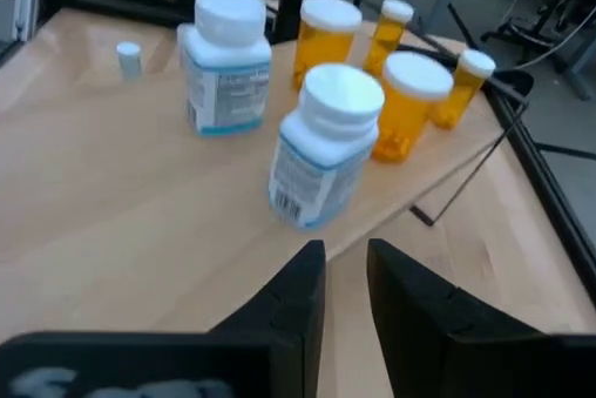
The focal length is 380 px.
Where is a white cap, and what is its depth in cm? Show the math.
Location: (331, 14)
Endpoints: (301, 6), (360, 20)
Apparent size = √((360 - 301)² + (20 - 6)²) = 61 px
Physical size ≈ 4.4 cm
Distance = focal length · physical size / apparent size = 380 · 4.4 / 61 = 27.4 cm
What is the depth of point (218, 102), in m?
0.23
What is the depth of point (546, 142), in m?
2.22
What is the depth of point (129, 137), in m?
0.24
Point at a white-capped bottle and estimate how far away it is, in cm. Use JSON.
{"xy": [327, 129], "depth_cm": 17.4}
